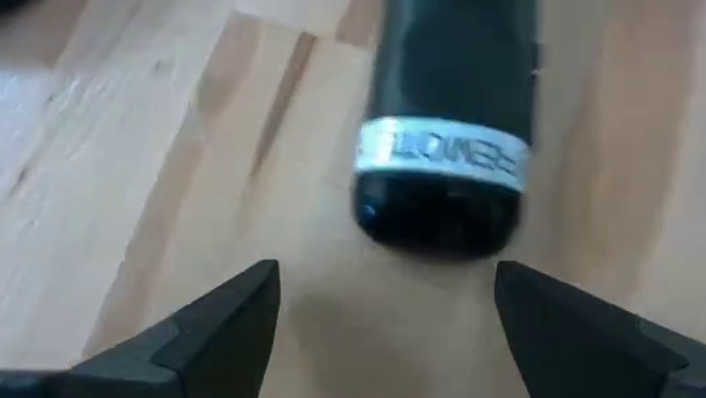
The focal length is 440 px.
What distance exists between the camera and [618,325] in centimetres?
7.2

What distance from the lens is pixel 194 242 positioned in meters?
0.12

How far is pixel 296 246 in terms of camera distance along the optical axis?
119 millimetres

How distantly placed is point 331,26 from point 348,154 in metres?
0.04

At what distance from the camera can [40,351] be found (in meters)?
0.11

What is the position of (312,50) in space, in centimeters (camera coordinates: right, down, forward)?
(-1.2, -4.4, 13.1)

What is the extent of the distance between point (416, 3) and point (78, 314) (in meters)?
0.12

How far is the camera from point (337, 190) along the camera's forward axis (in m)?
0.12

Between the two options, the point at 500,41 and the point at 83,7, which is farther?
the point at 83,7

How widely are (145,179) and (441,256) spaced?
0.09 meters

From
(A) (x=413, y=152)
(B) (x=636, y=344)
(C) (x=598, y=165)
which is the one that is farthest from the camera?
(C) (x=598, y=165)

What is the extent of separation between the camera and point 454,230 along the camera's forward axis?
105mm

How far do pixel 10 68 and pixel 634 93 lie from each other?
185 mm

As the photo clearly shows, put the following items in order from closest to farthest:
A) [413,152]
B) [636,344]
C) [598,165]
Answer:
[636,344] < [413,152] < [598,165]

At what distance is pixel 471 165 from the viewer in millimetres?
102

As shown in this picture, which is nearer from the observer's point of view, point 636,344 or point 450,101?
point 636,344

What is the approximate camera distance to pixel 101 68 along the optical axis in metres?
0.13

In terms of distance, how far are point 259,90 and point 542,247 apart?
91 mm

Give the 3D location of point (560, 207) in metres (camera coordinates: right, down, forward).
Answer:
(0.057, 0.002, 0.122)

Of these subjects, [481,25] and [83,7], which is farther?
[83,7]

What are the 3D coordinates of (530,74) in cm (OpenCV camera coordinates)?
(4.5, -3.1, 11.2)

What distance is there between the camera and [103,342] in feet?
0.37

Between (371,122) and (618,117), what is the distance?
0.244ft
